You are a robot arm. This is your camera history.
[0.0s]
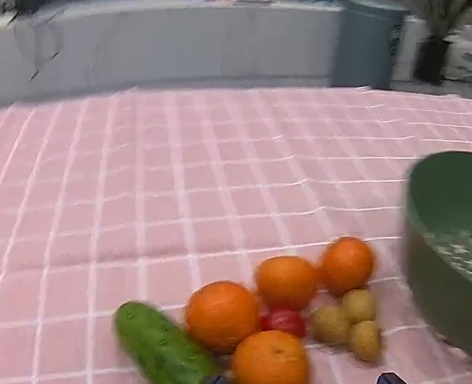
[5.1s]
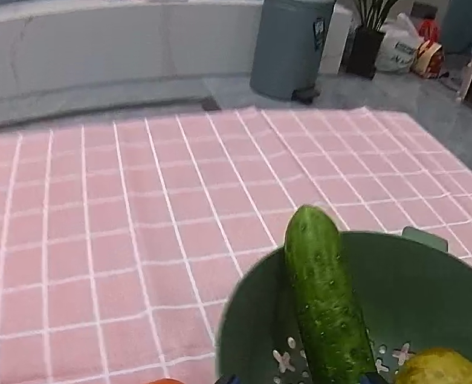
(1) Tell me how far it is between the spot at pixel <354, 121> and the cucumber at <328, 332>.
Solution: 16.7 inches
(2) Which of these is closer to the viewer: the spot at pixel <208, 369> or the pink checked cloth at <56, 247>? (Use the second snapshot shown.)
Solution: the spot at pixel <208, 369>
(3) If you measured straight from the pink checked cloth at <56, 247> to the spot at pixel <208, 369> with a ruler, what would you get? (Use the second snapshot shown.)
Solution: 6.6 inches
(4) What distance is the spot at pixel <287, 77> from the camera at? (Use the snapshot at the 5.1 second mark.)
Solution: 62.0 inches
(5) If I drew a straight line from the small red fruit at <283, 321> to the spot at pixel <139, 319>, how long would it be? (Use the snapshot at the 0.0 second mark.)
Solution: 3.4 inches
